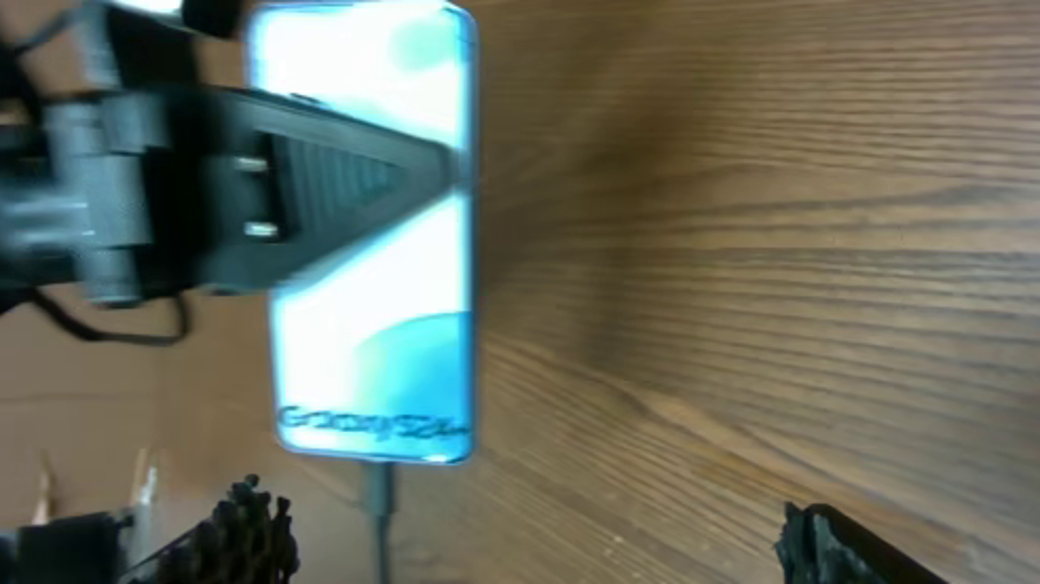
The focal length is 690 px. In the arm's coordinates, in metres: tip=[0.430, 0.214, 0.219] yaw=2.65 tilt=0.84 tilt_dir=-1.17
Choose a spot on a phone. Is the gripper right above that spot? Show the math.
Phone: pixel (370, 56)
Where the gripper would land: (939, 401)
Error right in the picture ≈ -0.120 m
Error up in the picture ≈ 0.115 m
Picture right, in the arm's axes = (cos(yaw), sin(yaw)) = (cos(2.65), sin(2.65)) = (-0.882, 0.472)
Picture up, in the arm's axes = (-sin(yaw), cos(yaw)) = (-0.472, -0.882)
Move = error right * picture right + error up * picture up = -0.120 * (-0.882, 0.472) + 0.115 * (-0.472, -0.882) = (0.052, -0.158) m
Target = tip + move = (0.430, 0.214) + (0.052, -0.158) = (0.482, 0.056) m
Length of the move = sqrt(0.052^2 + (-0.158)^2) = 0.166 m
Lined up (within 0.02 m)? 0.166 >= 0.02, so no
